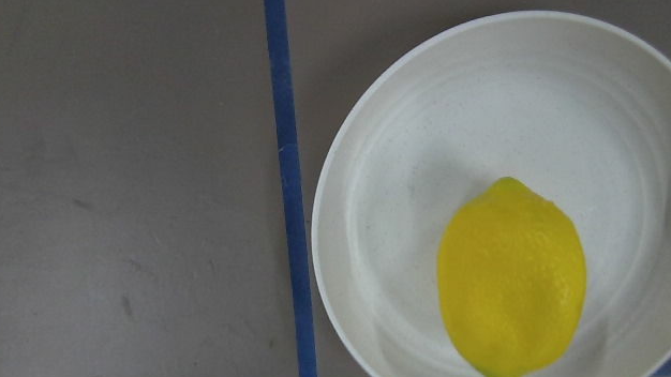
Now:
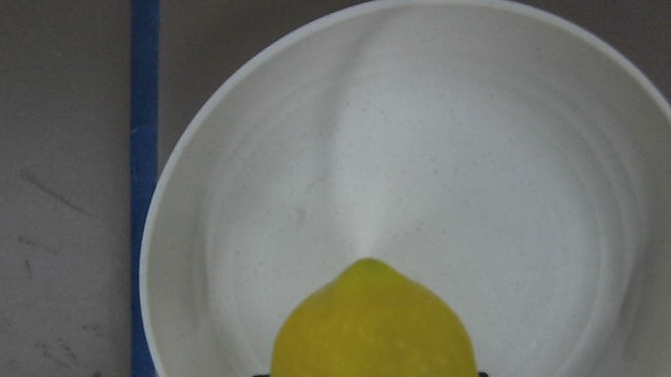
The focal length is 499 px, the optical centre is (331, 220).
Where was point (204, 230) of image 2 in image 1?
[344, 213]
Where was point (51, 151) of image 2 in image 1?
[222, 176]
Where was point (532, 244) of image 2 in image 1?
[587, 184]
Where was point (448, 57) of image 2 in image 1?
[504, 56]
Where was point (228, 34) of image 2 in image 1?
[340, 69]
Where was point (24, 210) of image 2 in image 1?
[205, 223]
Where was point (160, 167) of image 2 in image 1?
[302, 174]
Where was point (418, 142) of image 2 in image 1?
[490, 122]
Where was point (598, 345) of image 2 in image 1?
[652, 253]
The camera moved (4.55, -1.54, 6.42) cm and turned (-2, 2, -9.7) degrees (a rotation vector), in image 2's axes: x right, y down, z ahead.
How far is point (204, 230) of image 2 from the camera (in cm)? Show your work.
Match in image 1: (344, 213)
Lens distortion: small
With the camera's turn undone = (344, 213) rotated by (2, -2, 9.7) degrees = (329, 196)
Shift in x = 329 - 204 = 125 px
Pixels from centre = 329 - 331 = -2 px
Depth = (focal length * move right - pixels from centre * move ahead) / shift = (499 * 4.55 - (-2) * 6.42) / 125 = (2270.45 - (-12.84)) / 125 = 2283.29 / 125 = 18.3 cm
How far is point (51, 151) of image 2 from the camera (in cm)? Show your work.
Match in image 1: (222, 176)
Lens distortion: small
With the camera's turn undone = (222, 176) rotated by (2, -2, 9.7) degrees = (214, 139)
Shift in x = 214 - 51 = 163 px
Pixels from centre = 214 - 331 = -117 px
Depth = (focal length * move right - pixels from centre * move ahead) / shift = (499 * 4.55 - (-117) * 6.42) / 163 = (2270.45 - (-751.14)) / 163 = 3021.59 / 163 = 18.5 cm
